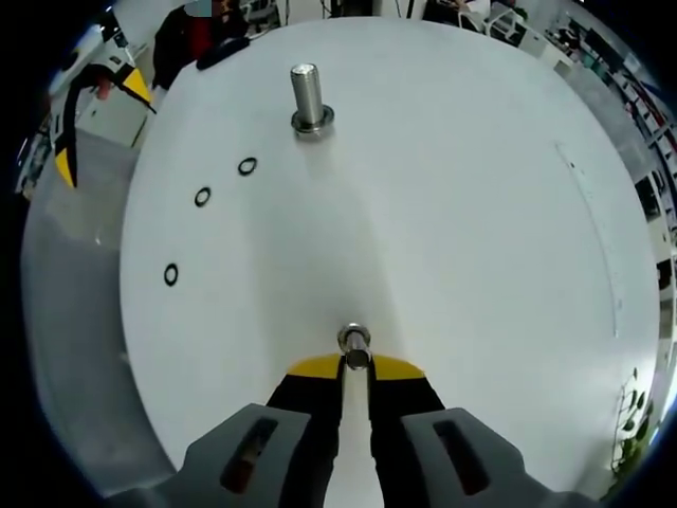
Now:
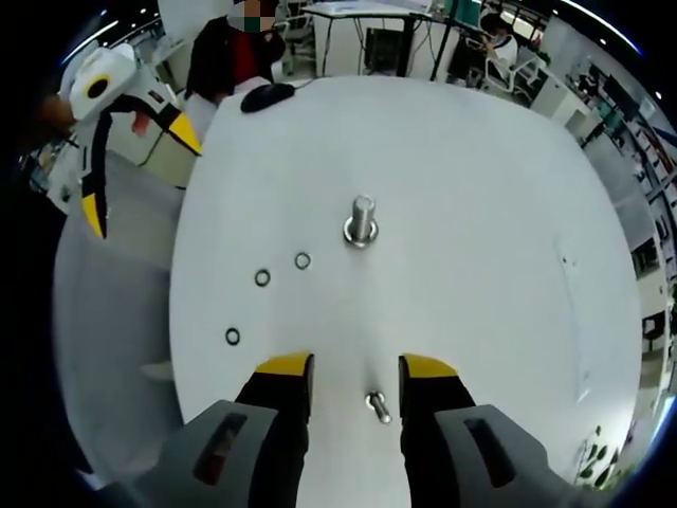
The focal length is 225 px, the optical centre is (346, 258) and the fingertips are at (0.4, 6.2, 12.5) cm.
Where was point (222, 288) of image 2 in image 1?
[164, 221]
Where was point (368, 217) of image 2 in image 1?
[313, 85]
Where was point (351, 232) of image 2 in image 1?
[300, 119]
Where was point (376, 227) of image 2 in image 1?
[331, 112]
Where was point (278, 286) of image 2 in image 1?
[220, 200]
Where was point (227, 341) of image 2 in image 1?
[165, 282]
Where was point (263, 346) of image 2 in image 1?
[204, 281]
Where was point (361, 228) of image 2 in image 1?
[308, 104]
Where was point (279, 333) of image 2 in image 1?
[221, 261]
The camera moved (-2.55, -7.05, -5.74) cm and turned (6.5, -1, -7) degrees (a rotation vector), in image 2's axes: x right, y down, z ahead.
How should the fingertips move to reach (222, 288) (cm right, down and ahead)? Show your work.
Same point in image 1: (164, 221)
Lens distortion: too large to triangulate
Estimated depth ≈ 22.3 cm
Right of the camera ≈ -13.9 cm
Down from the camera ≈ 3.3 cm
Offset = (right, down, depth) - fingertips = (-13.9, 3.3, 22.3) - (0.4, 6.2, 12.5) = (-14.3, -2.9, 9.8) cm
Between the fingers? no
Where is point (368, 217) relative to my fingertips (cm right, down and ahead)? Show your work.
Same point in image 1: (313, 85)
Lens distortion: too large to triangulate
Estimated depth ≈ 19.3 cm
Right of the camera = (x - centre x) * depth / focal length = (368 - 346) * 19.3 / 225 = 1.9 cm
Down from the camera = (y - centre y) * depth / focal length = (217 - 258) * 19.3 / 225 = -3.5 cm
Offset = (right, down, depth) - fingertips = (1.9, -3.5, 19.3) - (0.4, 6.2, 12.5) = (1.5, -9.7, 6.8) cm
Between the fingers? no
